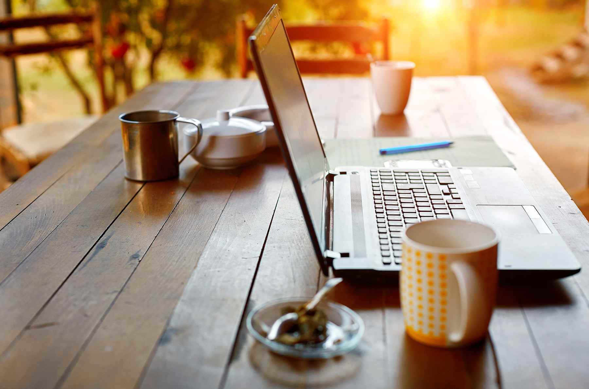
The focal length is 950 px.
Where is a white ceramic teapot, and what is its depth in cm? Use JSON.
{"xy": [226, 141], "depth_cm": 120.3}
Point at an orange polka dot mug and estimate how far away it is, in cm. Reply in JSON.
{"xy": [448, 281], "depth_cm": 76.1}
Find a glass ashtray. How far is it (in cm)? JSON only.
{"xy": [326, 349], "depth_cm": 77.3}
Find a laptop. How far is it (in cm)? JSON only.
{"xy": [392, 195], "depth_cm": 104.0}
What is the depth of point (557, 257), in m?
0.885
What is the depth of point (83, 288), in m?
0.884
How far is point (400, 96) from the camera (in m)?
1.520
